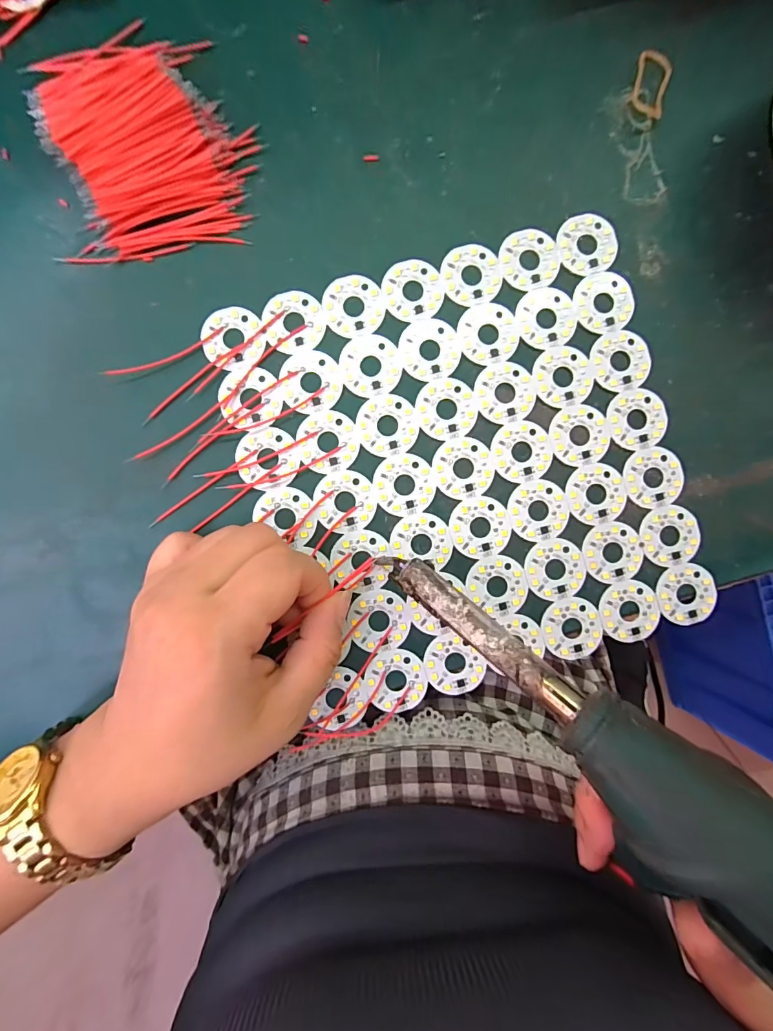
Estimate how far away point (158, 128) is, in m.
0.20
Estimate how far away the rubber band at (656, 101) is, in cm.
22.5
